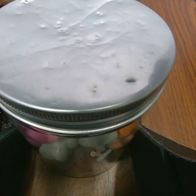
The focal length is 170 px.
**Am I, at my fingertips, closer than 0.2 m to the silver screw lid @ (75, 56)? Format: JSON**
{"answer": true}

